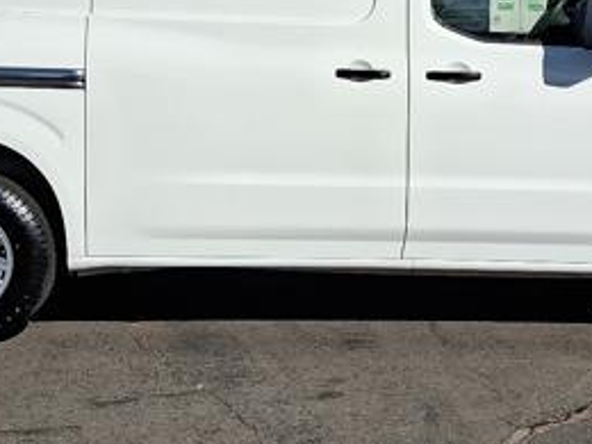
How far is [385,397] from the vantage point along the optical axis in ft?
16.6

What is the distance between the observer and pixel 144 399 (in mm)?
5070

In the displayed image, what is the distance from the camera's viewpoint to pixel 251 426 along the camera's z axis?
4.76m

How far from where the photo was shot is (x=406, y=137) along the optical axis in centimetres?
552

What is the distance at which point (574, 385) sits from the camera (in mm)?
5175

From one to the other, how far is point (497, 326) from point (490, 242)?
2.13 ft

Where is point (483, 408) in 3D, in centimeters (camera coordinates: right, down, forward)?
(71, 70, 490)

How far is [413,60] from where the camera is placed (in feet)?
17.9

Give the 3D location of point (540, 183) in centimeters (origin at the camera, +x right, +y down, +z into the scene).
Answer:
(106, -17, 551)

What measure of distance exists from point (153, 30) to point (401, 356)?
178cm

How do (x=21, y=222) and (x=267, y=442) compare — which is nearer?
(x=267, y=442)

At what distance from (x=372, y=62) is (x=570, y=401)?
1639 mm

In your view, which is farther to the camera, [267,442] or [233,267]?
[233,267]

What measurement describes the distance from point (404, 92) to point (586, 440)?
1.70m

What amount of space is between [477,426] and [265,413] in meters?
0.79

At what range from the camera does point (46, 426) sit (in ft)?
15.7

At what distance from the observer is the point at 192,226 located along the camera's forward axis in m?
5.68

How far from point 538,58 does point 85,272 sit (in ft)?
7.29

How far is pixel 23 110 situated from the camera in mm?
5634

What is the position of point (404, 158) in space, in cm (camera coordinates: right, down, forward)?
(47, -28, 554)
